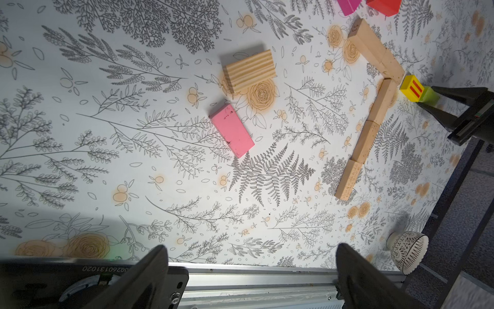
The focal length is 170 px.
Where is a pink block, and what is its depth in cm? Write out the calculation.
Location: (230, 131)
Edge pixels: (222, 136), (241, 122)
Size in pixels = √((241 − 222)² + (136 − 122)²) = 24 px
Physical size ≈ 2.9 cm
Depth = focal length × physical size ÷ size in pixels = 170 × 2.9 ÷ 24 = 20.5 cm
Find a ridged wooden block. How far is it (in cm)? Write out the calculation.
Location: (249, 71)
Edge pixels: (225, 81), (274, 63)
Size in pixels = √((274 − 225)² + (81 − 63)²) = 52 px
Physical size ≈ 6.3 cm
Depth = focal length × physical size ÷ size in pixels = 170 × 6.3 ÷ 52 = 20.6 cm
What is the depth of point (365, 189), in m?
0.389
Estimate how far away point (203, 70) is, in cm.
19.6
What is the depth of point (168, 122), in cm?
19.5
